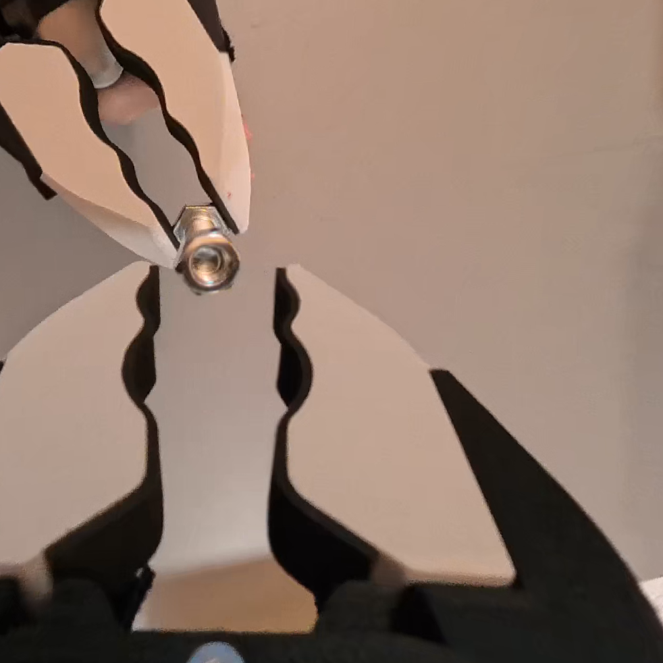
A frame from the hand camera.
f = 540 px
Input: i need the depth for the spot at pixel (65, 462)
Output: 2.8 inches
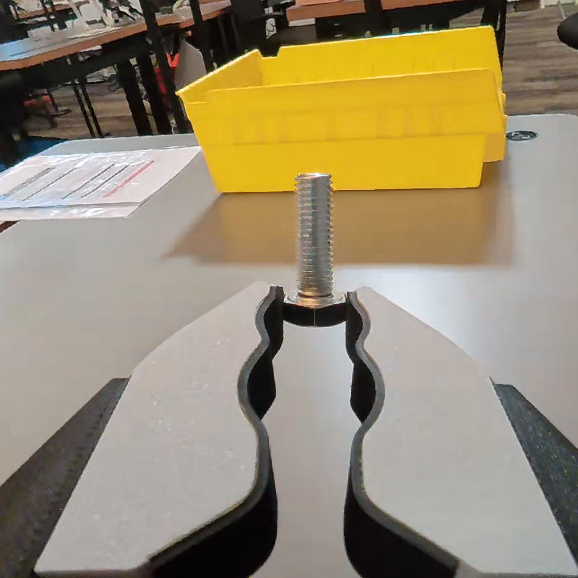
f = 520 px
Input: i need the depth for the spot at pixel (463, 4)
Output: 61.8 inches
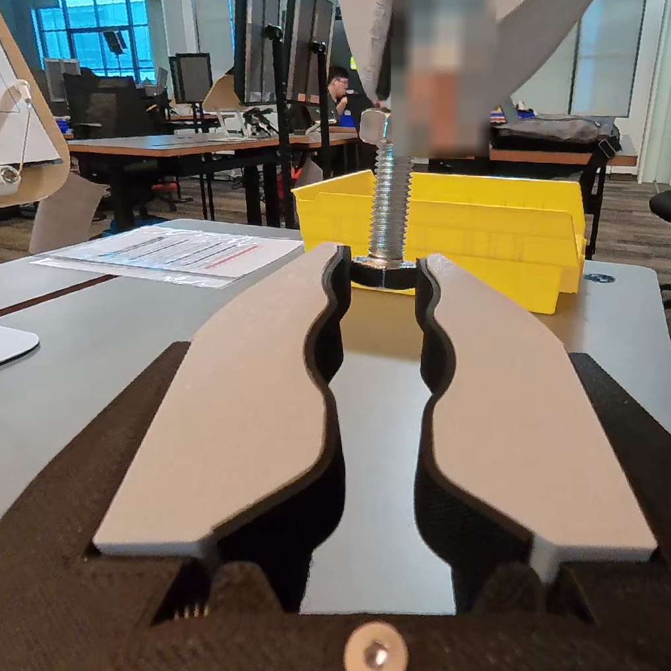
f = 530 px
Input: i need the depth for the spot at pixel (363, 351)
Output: 17.2 inches
